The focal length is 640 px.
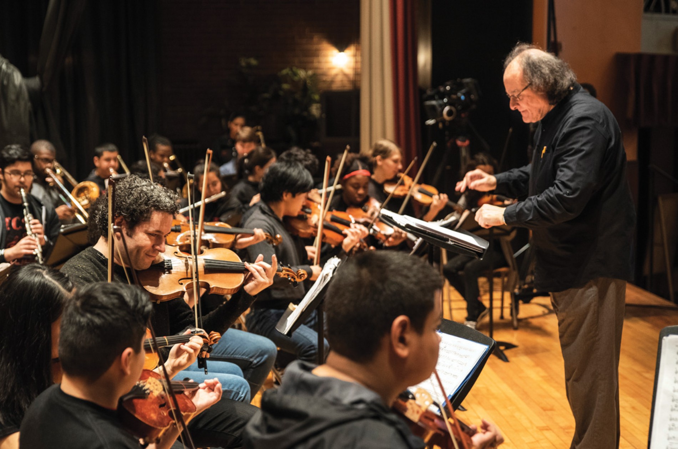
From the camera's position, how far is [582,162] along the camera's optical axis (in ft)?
7.06

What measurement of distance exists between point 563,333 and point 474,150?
3692mm

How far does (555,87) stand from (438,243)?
2.39 ft

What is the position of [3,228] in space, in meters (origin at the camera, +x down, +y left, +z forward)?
(0.02, 1.91, 3.62)

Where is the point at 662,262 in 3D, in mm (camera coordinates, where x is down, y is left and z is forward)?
(330, -2820, 5555)

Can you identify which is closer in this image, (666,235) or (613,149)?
(613,149)

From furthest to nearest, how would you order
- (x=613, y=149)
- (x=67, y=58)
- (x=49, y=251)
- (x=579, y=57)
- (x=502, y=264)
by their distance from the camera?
(x=67, y=58)
(x=579, y=57)
(x=502, y=264)
(x=49, y=251)
(x=613, y=149)

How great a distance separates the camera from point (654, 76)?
547 cm

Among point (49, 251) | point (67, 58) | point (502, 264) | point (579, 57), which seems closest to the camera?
point (49, 251)

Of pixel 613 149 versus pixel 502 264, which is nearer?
pixel 613 149

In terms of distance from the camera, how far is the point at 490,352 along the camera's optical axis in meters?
1.85

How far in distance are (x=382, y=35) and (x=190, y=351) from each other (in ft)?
15.1

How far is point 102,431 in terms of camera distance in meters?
1.24

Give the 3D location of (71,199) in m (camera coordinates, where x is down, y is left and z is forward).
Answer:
(-0.16, 1.75, 4.18)

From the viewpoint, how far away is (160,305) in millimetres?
2219

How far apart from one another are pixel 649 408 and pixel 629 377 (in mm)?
427

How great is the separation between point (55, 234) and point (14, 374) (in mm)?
2539

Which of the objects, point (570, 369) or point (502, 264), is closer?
point (570, 369)

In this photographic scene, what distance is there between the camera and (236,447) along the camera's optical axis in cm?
202

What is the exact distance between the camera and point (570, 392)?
2.34 m

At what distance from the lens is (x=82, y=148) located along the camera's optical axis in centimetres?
686

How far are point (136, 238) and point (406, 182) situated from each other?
2909mm

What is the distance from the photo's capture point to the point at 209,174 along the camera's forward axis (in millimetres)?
4703
